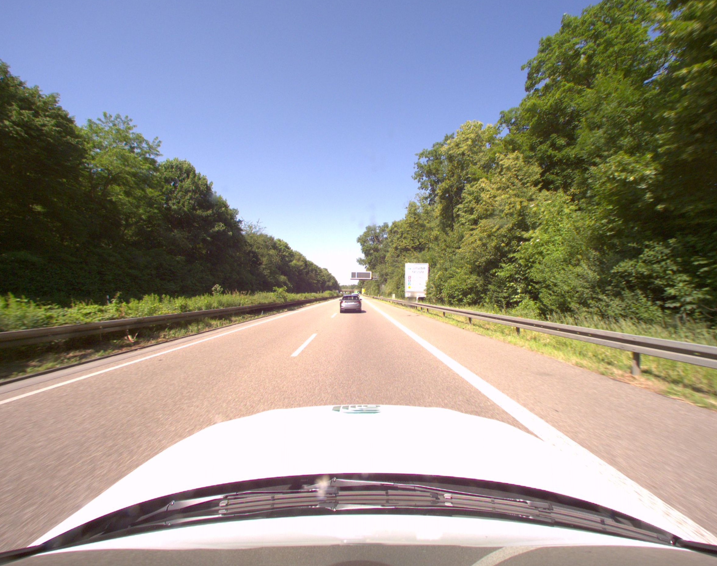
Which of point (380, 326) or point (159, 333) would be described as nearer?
point (159, 333)

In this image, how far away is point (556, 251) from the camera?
487 inches

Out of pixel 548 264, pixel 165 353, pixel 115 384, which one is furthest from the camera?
pixel 548 264

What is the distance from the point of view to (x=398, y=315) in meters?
20.1

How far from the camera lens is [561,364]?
6.17 meters

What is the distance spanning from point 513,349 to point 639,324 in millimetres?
2594

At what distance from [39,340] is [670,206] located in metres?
14.2

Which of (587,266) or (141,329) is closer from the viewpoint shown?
(141,329)

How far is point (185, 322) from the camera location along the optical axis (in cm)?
1212

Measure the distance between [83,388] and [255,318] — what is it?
44.2ft

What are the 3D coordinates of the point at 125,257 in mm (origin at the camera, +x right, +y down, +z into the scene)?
(-25575, -2765, 32088)

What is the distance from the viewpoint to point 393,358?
22.6 feet

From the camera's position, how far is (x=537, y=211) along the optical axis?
14.3 meters

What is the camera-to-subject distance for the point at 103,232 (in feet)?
104

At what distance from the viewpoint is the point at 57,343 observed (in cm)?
692

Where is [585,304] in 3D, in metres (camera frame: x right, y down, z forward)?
(7.58, 0.72, 10.06)

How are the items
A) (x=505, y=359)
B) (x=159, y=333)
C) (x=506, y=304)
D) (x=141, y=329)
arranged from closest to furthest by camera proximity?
(x=505, y=359), (x=141, y=329), (x=159, y=333), (x=506, y=304)

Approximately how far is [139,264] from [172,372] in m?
34.9

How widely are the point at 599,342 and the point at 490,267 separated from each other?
437 inches

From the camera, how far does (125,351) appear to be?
772 cm

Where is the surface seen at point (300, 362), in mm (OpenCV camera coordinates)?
(-1282, 1724, 6441)

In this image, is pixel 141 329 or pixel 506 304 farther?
pixel 506 304

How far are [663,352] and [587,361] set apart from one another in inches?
52.6
